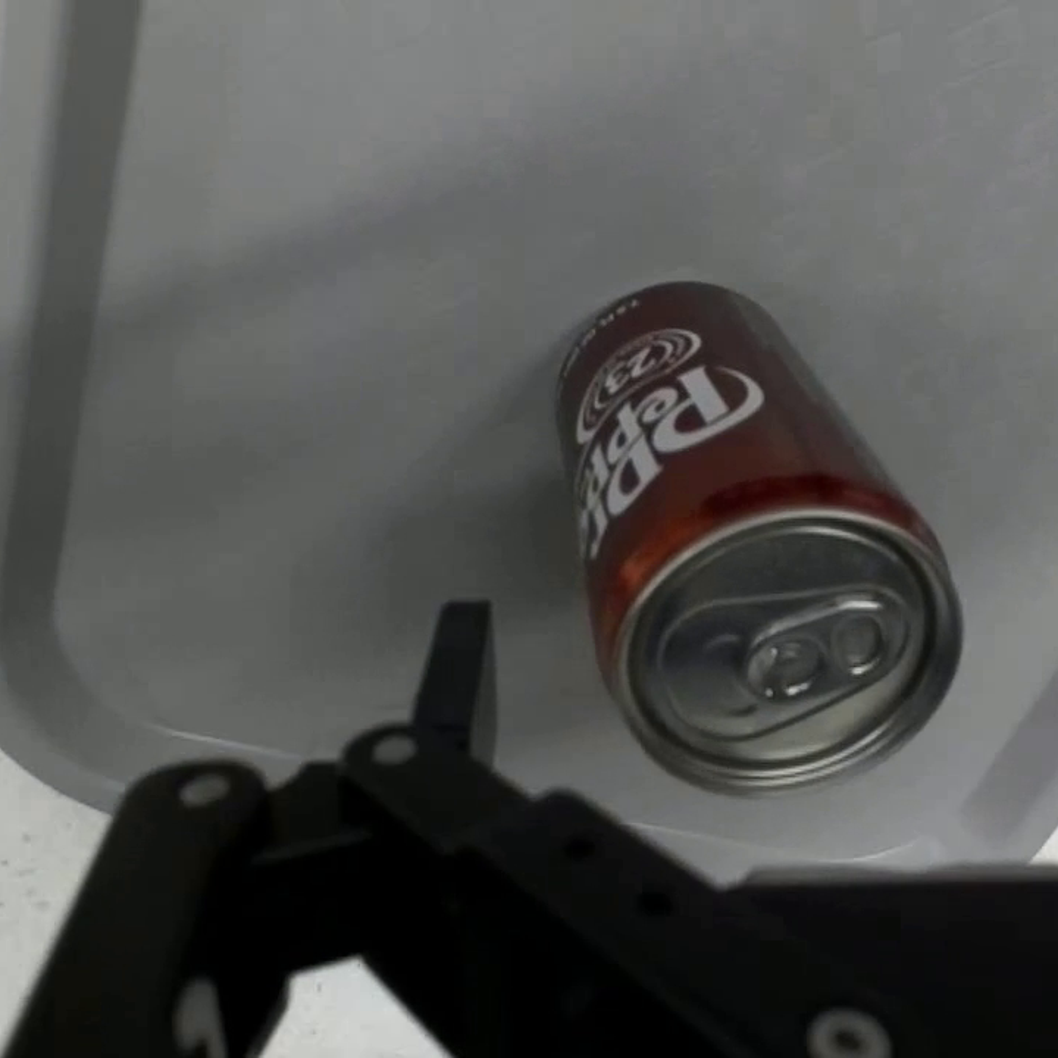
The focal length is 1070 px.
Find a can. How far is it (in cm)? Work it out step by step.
Position in the image: (778, 626)
Edges: (586, 587), (890, 480)
Span in the image = sqrt((890 - 586)^2 + (587 - 480)^2) = 322 px
True span: about 5.0 cm
Distance = focal length * true span / span in the image = 1070 * 5.0 / 322 = 16.6 cm
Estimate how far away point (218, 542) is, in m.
0.26
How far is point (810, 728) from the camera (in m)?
0.17
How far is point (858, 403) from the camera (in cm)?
26.0
